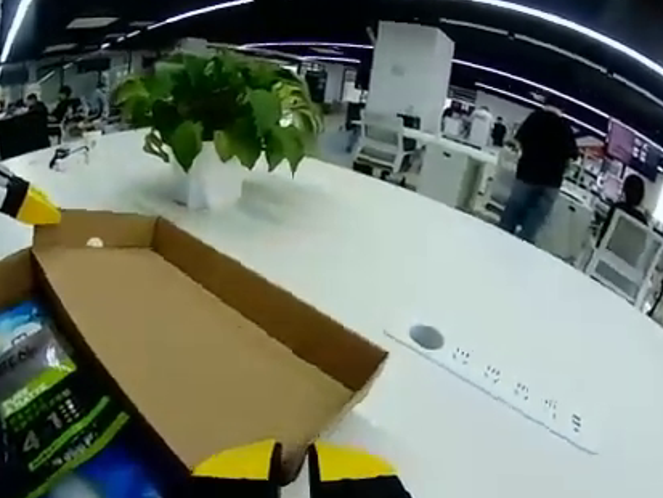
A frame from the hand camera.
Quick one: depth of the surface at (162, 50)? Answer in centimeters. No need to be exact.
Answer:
approximately 524 centimeters
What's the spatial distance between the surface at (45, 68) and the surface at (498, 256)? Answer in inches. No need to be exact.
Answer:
approximately 284 inches
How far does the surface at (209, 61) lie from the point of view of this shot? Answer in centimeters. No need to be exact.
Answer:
approximately 42 centimeters
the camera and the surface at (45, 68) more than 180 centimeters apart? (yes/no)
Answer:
yes
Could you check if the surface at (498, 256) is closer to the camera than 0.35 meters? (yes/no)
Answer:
no
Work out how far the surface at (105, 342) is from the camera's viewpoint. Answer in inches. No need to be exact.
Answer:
approximately 7 inches
